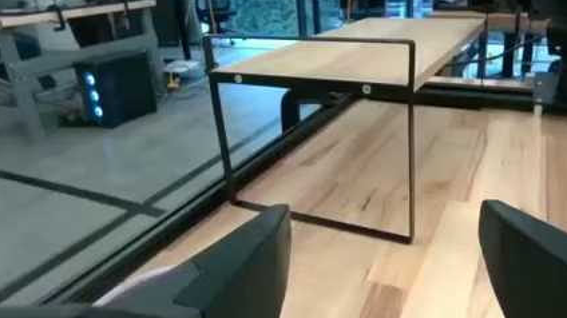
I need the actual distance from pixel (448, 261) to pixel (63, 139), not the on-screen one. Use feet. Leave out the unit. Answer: 11.2
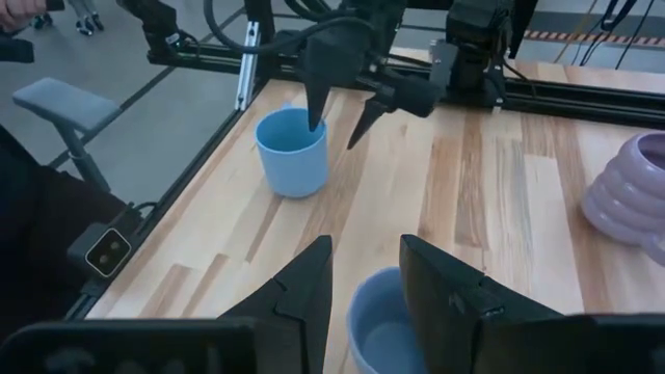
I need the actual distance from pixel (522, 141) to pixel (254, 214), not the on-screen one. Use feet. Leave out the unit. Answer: 1.3
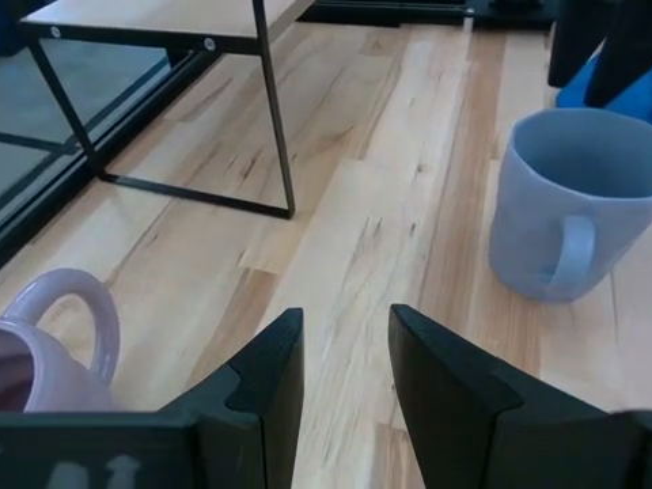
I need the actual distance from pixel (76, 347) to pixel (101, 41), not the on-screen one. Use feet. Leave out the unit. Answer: 0.7
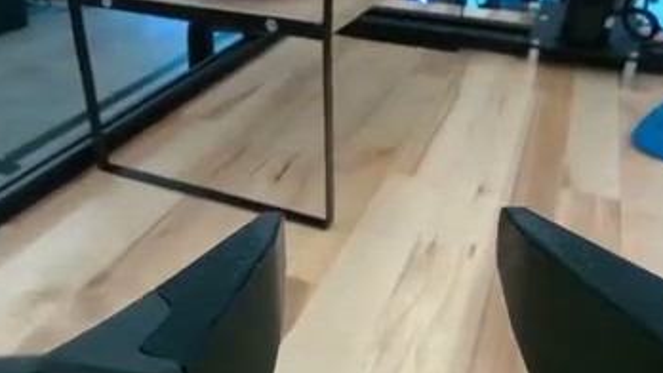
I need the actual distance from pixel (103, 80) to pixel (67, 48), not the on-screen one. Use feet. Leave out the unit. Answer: 1.7
